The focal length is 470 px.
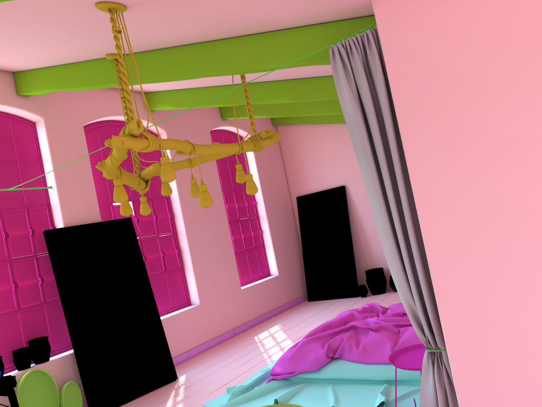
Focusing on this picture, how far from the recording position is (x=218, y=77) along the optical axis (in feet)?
18.9

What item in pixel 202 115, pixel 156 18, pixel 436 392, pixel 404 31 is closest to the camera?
pixel 404 31

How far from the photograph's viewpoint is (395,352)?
3984mm

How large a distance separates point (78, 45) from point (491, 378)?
4094 millimetres

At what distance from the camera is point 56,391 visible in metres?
5.13

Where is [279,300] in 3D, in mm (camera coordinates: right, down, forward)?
(172, 1805, 9238)

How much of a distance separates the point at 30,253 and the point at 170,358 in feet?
7.08

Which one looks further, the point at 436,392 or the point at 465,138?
the point at 436,392

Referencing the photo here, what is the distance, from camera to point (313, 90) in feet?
18.6

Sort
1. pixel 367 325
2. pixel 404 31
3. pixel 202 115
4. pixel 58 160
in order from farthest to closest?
1. pixel 202 115
2. pixel 58 160
3. pixel 367 325
4. pixel 404 31

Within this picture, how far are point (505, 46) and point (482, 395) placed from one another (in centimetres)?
191

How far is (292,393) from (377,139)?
9.64ft

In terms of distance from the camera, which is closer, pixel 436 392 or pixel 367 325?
pixel 436 392

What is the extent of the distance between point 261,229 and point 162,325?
12.3 feet

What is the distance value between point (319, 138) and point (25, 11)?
7.11 m

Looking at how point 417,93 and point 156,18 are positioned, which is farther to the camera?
point 156,18

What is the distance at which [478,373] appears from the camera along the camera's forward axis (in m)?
2.65

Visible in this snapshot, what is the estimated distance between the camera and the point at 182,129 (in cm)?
787

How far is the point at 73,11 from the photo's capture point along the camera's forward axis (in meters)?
3.17

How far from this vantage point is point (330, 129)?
31.6ft

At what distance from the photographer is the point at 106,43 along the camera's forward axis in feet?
13.4

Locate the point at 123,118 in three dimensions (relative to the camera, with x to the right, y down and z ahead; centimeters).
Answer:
(-220, -134, 702)

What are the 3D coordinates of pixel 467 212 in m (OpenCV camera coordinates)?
(1.09, 0.02, 2.61)
